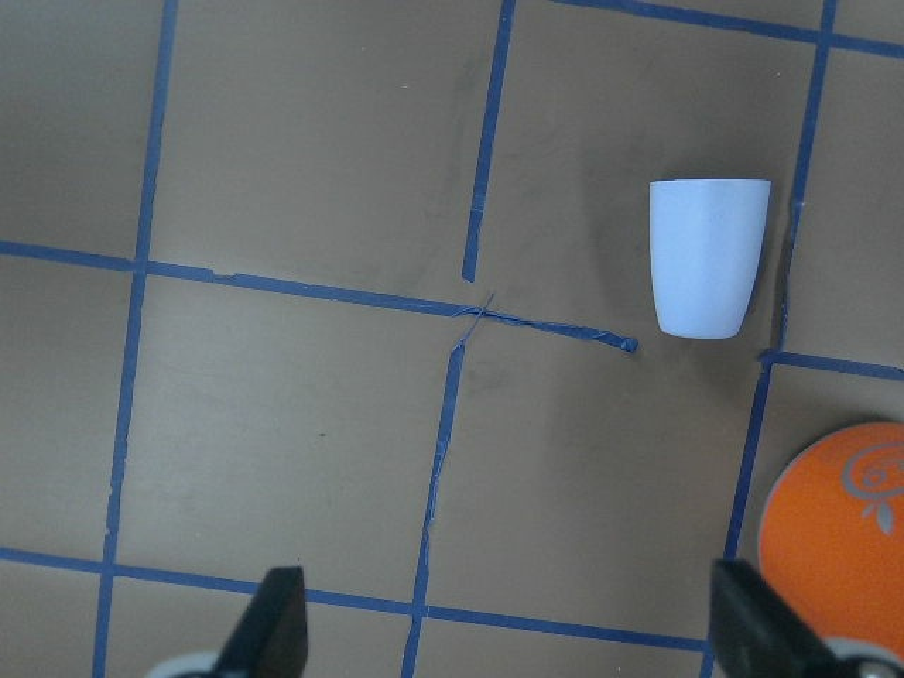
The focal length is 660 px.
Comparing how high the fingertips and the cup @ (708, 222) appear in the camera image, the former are lower.
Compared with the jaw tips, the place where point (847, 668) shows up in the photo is lower.
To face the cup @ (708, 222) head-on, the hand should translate 151 mm right and 107 mm up.
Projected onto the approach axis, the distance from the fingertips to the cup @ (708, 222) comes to 283 mm.
